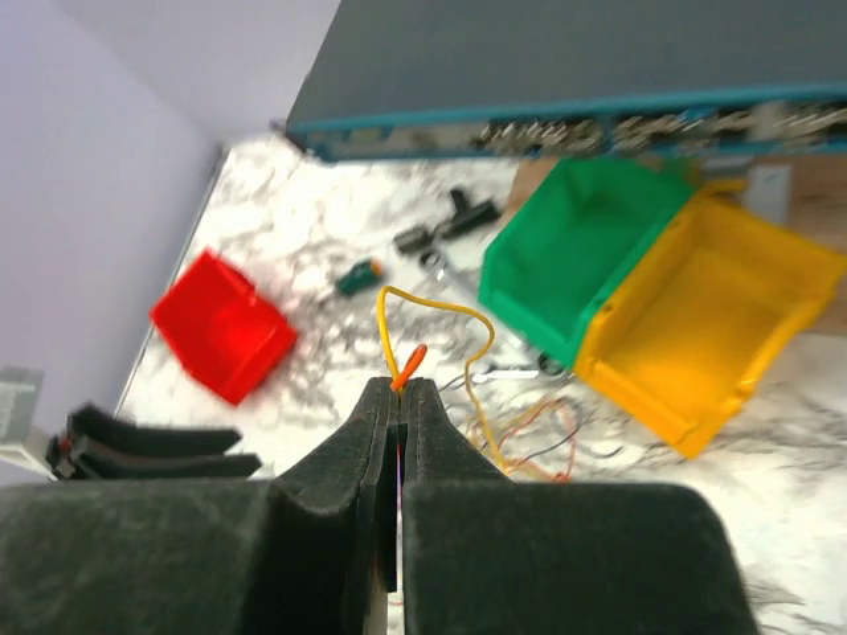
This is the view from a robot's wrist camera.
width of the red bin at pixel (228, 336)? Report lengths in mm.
Around 125 mm across.
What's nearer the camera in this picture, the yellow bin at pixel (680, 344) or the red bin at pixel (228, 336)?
Looks like the yellow bin.
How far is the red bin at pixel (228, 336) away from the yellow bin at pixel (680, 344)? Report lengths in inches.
22.0 in
